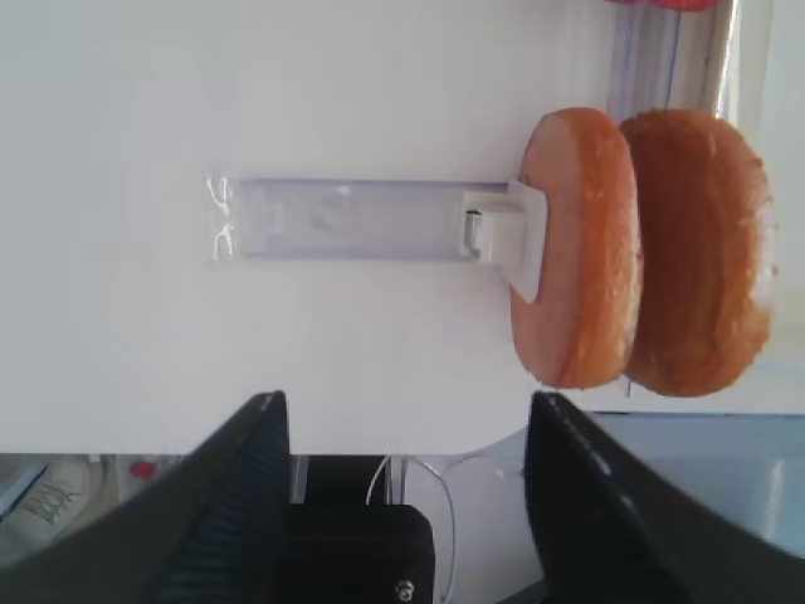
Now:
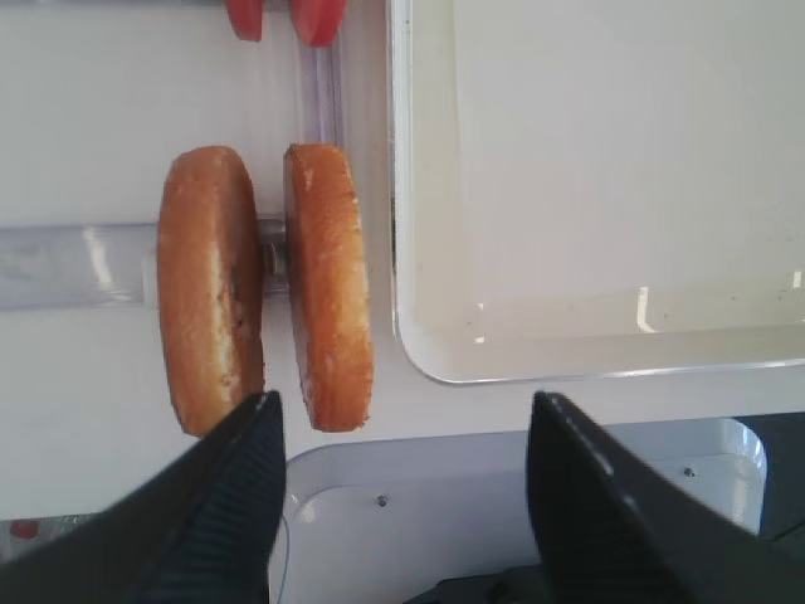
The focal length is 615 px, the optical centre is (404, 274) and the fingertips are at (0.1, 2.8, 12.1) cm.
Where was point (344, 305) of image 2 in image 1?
[758, 272]
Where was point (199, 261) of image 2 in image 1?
[625, 219]
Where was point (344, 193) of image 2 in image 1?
[751, 160]
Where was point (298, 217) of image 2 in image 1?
[696, 181]
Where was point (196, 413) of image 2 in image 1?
[589, 365]
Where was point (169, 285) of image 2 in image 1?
[596, 240]
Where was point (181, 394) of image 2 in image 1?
[584, 345]
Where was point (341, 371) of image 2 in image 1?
[741, 337]
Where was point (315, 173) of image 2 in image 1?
[715, 138]
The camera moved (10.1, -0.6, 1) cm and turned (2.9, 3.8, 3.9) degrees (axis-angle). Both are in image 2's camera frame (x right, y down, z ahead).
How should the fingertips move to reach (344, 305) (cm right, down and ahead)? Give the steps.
Match in image 1: (758, 272)
Lens distortion: small
Corrected for the turn = (758, 272) rotated by (-2.9, -3.8, -3.9) degrees = (706, 281)
Parallax in x = 706 − 344 = 362 px
Pixels from centre = 706 − 404 = 302 px
Depth = (focal length × move right − pixels from centre × move ahead) / parallax = (615 × 10.1 − 302 × 1) / 362 = (6211.5 − 302) / 362 = 5909.5 / 362 = 16.3 cm
Right of the camera = (x − centre x) × depth / focal length = (344 − 404) × 16.3 / 615 = -1.6 cm
Down from the camera = (y − centre y) × depth / focal length = (305 − 274) × 16.3 / 615 = 0.8 cm
From the fingertips = (right, down, depth) − fingertips = (-1.6, 0.8, 16.3) − (0.1, 2.8, 12.1) = (-1.7, -2.0, 4.2) cm
If I closed now, would that point be between the fingertips? no
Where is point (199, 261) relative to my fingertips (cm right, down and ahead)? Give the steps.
Match in image 1: (625, 219)
Lens distortion: small
Corrected for the turn = (625, 219) rotated by (-2.9, -3.8, -3.9) degrees = (576, 238)
Parallax in x = 576 − 199 = 377 px
Pixels from centre = 576 − 404 = 172 px
Depth = (focal length × move right − pixels from centre × move ahead) / parallax = (615 × 10.1 − 172 × 1) / 377 = (6211.5 − 172) / 377 = 6039.5 / 377 = 16.0 cm
Right of the camera = (x − centre x) × depth / focal length = (199 − 404) × 16.0 / 615 = -5.3 cm
Down from the camera = (y − centre y) × depth / focal length = (261 − 274) × 16.0 / 615 = -0.3 cm
From the fingertips = (right, down, depth) − fingertips = (-5.3, -0.3, 16.0) − (0.1, 2.8, 12.1) = (-5.4, -3.1, 3.9) cm
If I closed now, would that point be between the fingertips? no
